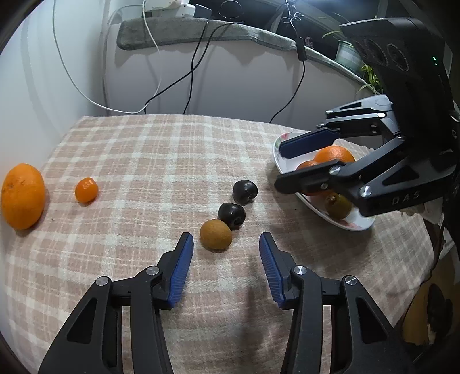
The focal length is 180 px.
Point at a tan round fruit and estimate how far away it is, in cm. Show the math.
Pixel: (214, 233)
Opposite edges: (199, 234), (231, 234)
Size in the image = 231 - 199 = 32 px
Actual size ≈ 2.6 cm
Distance from the camera = focal length · actual size / size in the image = 180 · 2.6 / 32 = 14.6 cm
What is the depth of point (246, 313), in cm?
11.3
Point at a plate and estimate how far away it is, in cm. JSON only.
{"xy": [353, 222], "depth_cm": 16.7}
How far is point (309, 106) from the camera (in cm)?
46.8
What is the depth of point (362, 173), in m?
0.083
